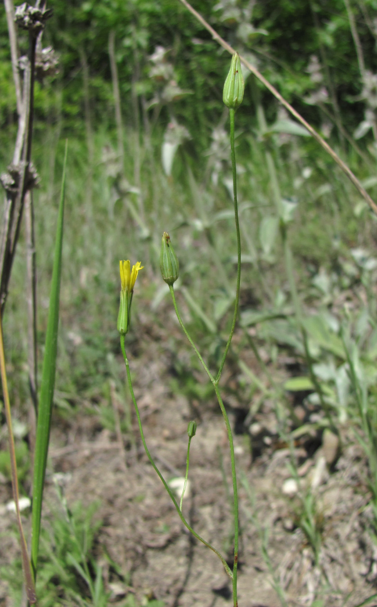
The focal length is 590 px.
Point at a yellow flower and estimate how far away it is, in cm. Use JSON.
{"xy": [126, 294], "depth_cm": 11.2}
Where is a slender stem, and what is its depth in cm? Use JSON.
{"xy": [238, 243], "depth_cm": 10.0}
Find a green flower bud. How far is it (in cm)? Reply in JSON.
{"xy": [234, 85], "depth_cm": 10.2}
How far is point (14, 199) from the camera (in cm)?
13.8
